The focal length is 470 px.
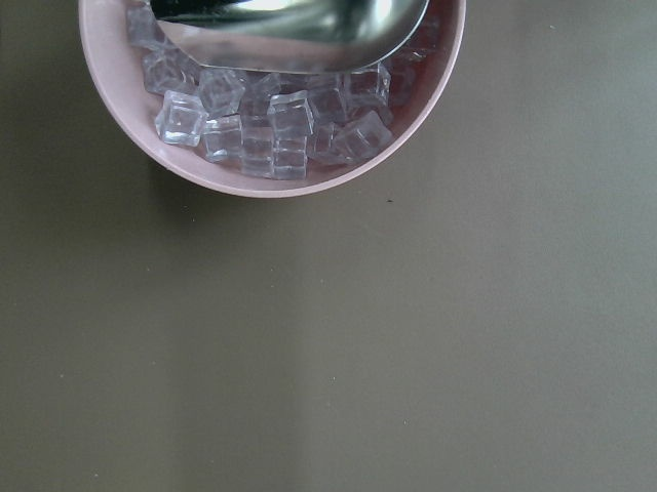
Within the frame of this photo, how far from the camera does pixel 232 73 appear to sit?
27.6 cm

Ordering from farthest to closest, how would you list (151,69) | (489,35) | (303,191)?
(489,35) → (151,69) → (303,191)

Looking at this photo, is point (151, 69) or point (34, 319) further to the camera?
point (34, 319)

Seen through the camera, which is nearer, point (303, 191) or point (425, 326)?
point (303, 191)

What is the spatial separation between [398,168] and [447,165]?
3.4 centimetres

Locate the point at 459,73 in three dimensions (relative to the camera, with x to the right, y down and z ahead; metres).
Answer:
(0.091, -0.121, 0.334)

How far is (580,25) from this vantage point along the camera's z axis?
12.96 inches

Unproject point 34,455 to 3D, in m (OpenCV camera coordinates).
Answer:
(-0.220, 0.158, 0.352)

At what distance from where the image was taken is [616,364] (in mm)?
331

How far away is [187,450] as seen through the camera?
0.347m

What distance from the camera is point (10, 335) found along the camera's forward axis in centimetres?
35.2

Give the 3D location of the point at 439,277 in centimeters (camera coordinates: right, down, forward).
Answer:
(7.8, 2.3, 33.6)

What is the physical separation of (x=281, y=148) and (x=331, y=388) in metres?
0.174

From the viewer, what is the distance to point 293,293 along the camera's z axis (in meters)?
0.342

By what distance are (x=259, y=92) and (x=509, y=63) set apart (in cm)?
17.9

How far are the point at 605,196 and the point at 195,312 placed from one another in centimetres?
30.1

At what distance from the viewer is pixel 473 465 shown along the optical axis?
337 mm

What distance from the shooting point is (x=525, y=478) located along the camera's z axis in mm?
335

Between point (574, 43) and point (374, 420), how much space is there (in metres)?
0.301

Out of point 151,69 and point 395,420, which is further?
point 395,420

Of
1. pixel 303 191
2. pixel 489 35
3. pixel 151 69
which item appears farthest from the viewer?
pixel 489 35

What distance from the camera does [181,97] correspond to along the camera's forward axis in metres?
0.274

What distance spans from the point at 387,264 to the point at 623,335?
6.75 inches
